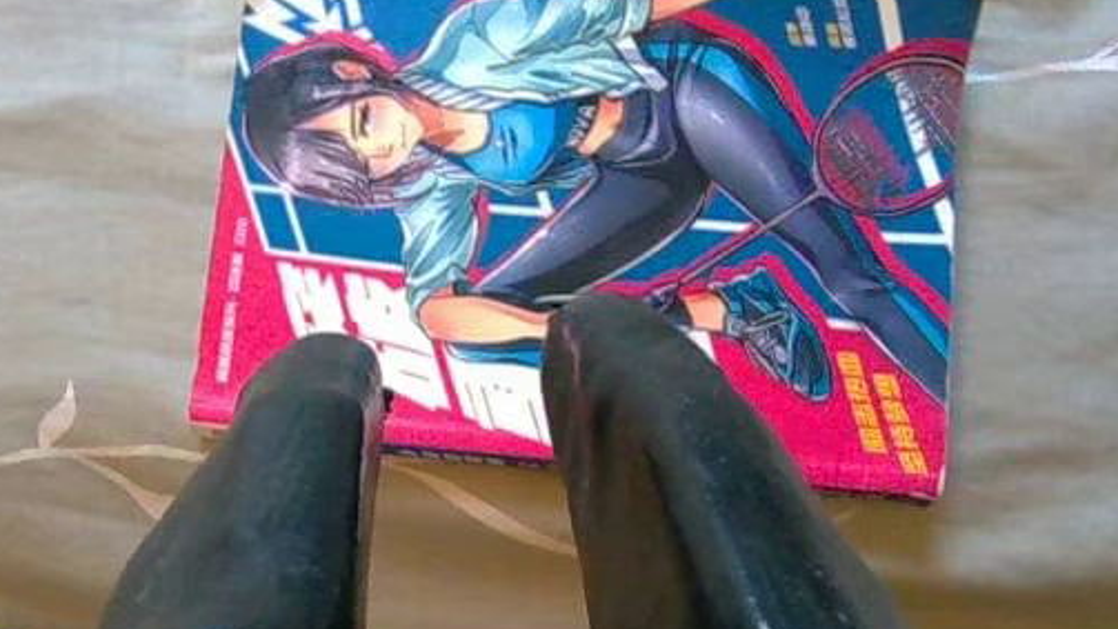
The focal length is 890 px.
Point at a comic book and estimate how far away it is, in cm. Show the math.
Location: (474, 141)
Edges: (221, 182), (955, 237)
Size in pixels = √((955 − 221)² + (237 − 182)²) = 736 px
True size ≈ 20.7 cm
Depth = focal length × true size ÷ size in pixels = 890 × 20.7 ÷ 736 = 25.0 cm
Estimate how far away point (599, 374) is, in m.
0.082
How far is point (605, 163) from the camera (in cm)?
24.8
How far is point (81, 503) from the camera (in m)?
0.266
